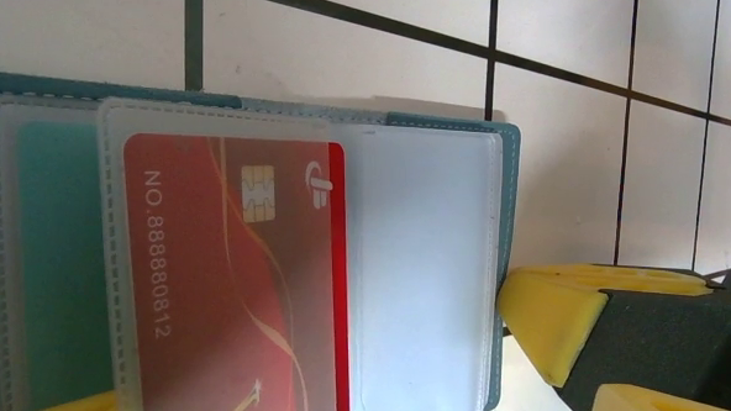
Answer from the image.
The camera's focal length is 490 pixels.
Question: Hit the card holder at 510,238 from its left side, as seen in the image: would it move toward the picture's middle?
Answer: no

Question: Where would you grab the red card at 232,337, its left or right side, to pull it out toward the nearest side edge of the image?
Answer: left

